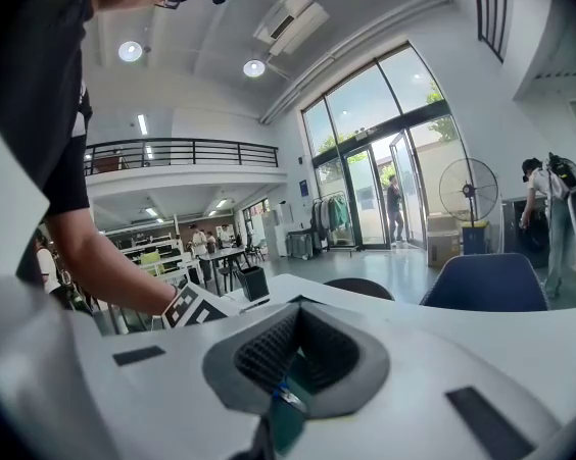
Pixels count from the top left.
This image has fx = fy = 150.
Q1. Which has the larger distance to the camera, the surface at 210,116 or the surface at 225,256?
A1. The surface at 210,116.

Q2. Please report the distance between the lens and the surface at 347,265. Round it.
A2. Roughly 2.9 m.

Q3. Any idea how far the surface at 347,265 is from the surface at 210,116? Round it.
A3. Roughly 5.6 m.

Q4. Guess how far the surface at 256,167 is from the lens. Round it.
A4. Roughly 4.3 m.

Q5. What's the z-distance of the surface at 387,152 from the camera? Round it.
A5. Roughly 2.7 m.

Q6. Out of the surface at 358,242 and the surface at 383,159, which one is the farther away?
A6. The surface at 358,242.

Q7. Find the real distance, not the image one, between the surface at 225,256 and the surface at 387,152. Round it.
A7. Roughly 3.8 m.

